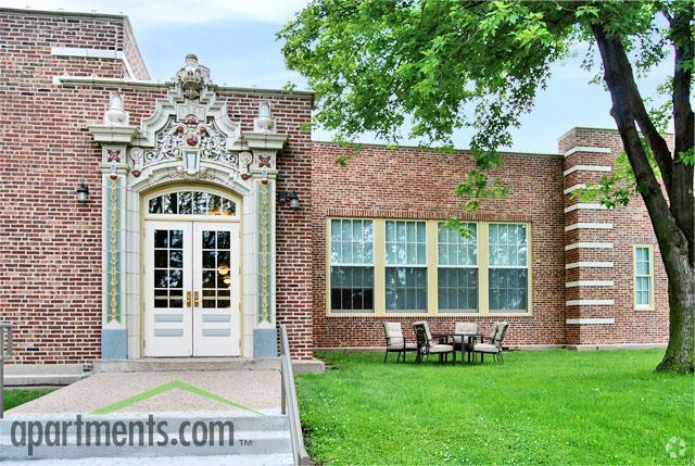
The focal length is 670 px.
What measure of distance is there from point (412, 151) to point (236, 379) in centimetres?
939

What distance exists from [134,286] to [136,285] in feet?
0.13

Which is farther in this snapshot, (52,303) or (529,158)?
(529,158)

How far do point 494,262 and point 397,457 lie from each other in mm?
12068

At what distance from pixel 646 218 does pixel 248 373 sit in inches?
506

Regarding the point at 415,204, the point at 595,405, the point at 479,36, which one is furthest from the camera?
the point at 415,204

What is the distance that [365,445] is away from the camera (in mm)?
6973

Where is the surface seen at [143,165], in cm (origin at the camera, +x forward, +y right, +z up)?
(1149, -348, 115)

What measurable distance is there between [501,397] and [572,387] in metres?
1.48

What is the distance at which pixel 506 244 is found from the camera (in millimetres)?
18219

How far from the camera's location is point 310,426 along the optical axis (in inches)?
302

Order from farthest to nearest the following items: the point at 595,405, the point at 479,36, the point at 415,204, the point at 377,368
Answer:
the point at 415,204 → the point at 377,368 → the point at 479,36 → the point at 595,405

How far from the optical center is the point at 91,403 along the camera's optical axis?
8.01 metres

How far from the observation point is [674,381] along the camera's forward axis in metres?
10.3

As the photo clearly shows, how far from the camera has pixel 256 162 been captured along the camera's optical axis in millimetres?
11672

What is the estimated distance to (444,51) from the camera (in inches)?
395

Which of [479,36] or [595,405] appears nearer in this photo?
[595,405]

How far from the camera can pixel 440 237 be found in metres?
17.8

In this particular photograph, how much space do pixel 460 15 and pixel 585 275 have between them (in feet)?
33.3

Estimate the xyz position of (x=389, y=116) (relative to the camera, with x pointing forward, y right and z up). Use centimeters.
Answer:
(1352, 84, 233)

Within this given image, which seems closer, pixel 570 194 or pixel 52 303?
pixel 52 303

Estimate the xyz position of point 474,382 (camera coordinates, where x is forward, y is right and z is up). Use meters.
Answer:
(10.60, 1.99, -2.36)

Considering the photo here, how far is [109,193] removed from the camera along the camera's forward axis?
445 inches
